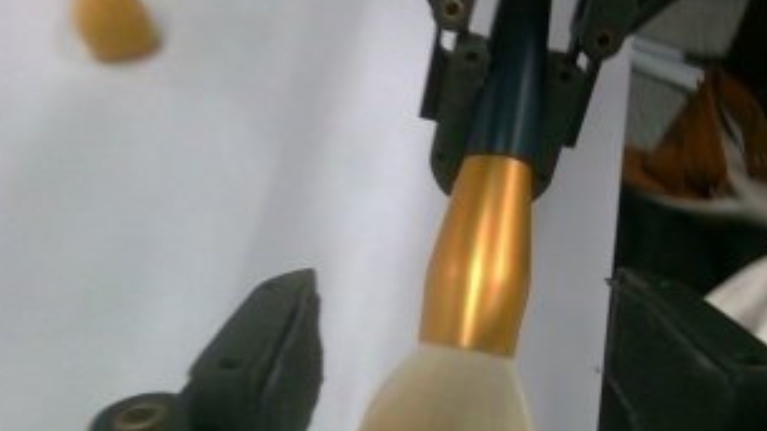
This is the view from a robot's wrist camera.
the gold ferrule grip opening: 2.2 cm
